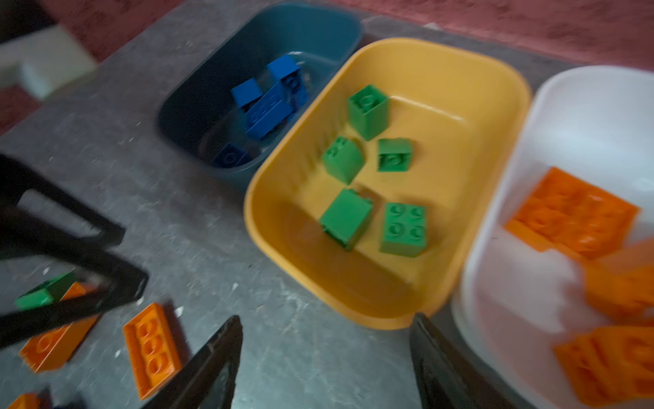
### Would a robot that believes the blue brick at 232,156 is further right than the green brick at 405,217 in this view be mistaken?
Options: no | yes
yes

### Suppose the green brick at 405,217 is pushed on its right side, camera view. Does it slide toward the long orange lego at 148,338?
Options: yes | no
yes

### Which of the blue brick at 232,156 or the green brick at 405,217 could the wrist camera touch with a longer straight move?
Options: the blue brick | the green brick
the blue brick

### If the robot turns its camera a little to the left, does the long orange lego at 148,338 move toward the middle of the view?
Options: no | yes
yes

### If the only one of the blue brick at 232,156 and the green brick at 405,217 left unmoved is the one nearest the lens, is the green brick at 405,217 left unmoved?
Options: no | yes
yes

